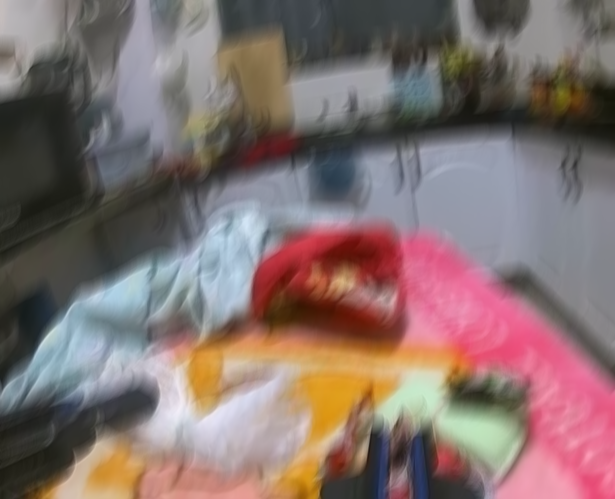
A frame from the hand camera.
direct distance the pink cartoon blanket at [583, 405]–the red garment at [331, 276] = 329 millimetres
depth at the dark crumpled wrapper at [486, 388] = 322 millimetres
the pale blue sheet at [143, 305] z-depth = 658 millimetres
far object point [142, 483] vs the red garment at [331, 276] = the red garment at [331, 276]
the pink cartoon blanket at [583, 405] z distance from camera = 334 millimetres
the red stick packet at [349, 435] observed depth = 355 millimetres
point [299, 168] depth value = 1597 millimetres
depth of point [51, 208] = 747 millimetres
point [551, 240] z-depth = 1352 millimetres
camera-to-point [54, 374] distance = 580 millimetres
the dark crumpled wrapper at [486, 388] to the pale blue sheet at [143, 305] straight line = 525 millimetres
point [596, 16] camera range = 1485 millimetres
